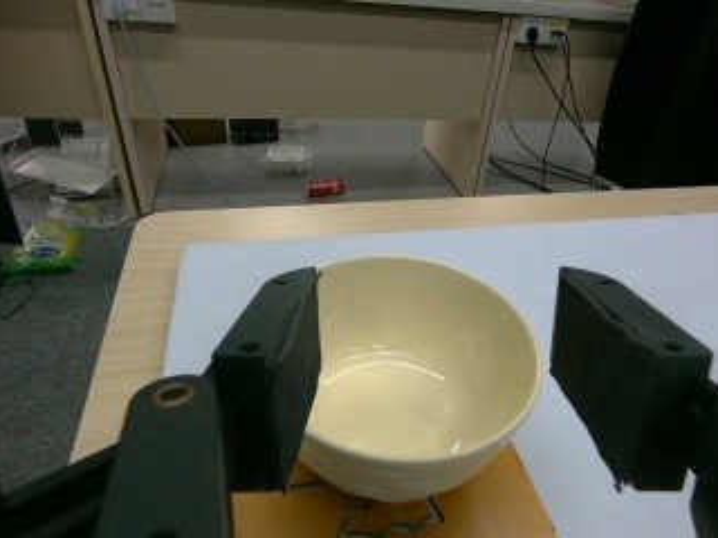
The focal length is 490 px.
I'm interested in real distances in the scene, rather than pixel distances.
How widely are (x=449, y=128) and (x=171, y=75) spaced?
1.076m

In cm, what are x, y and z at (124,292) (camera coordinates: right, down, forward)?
(-16.6, 1.7, 36.0)

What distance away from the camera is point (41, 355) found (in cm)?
115.1

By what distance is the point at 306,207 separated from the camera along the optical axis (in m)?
0.474

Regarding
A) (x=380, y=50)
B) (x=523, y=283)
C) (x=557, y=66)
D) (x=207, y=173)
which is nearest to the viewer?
(x=523, y=283)

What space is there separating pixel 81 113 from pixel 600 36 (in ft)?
5.405

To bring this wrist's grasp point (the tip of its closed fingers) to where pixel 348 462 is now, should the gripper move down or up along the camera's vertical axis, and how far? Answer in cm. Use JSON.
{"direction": "down", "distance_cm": 5.9}

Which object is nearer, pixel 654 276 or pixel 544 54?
pixel 654 276

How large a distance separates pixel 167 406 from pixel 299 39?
1.544 meters

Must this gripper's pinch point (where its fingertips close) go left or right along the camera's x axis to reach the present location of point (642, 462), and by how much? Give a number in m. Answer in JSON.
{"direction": "right", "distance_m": 0.025}

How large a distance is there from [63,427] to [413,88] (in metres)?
1.336

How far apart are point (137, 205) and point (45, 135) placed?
0.626 metres

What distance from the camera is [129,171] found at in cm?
157.6

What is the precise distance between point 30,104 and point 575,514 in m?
1.682

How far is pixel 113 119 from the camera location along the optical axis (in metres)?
1.471

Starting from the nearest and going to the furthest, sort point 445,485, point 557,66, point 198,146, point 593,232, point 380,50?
point 445,485
point 593,232
point 380,50
point 557,66
point 198,146

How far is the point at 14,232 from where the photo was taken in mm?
1227

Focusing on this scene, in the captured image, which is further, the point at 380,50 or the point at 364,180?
the point at 364,180

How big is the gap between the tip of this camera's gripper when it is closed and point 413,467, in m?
0.077

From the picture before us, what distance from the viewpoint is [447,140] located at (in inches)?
80.09

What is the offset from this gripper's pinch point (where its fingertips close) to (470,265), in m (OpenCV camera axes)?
(0.068, -0.010, 0.261)

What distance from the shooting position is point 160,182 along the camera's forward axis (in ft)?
6.177

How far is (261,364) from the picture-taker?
7.1cm

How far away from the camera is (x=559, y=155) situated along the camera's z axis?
7.664ft

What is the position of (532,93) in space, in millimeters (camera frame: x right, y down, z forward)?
(615, -622, 1667)

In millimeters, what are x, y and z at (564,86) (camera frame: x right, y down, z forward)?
(721, -642, 1649)
